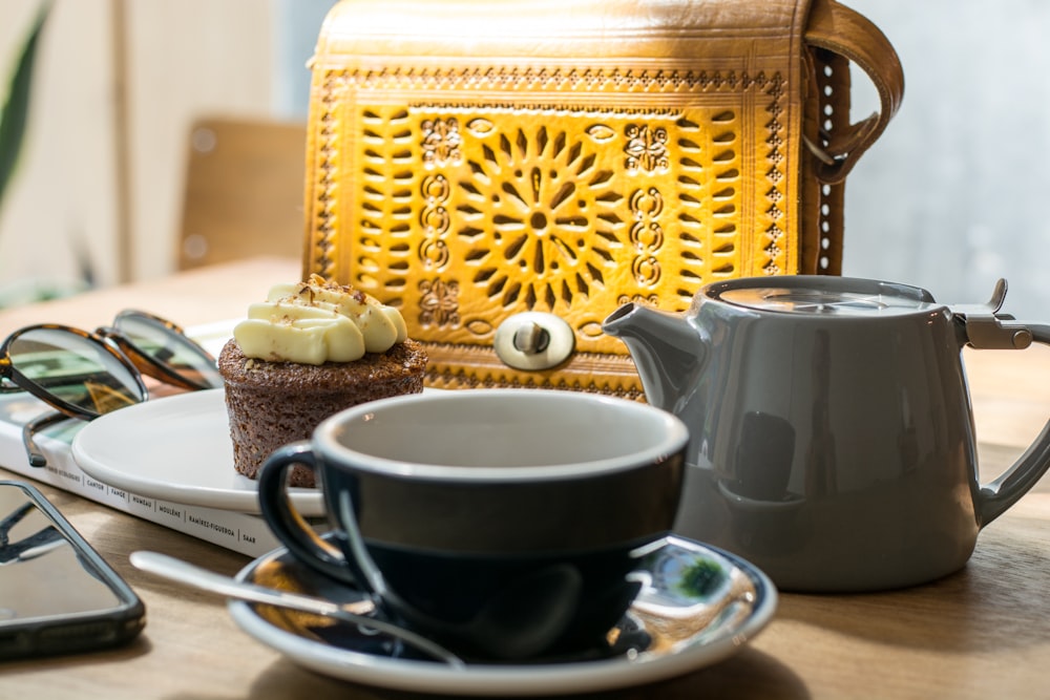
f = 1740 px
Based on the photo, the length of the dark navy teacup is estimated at 107 millimetres.
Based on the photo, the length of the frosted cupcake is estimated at 69 millimetres.
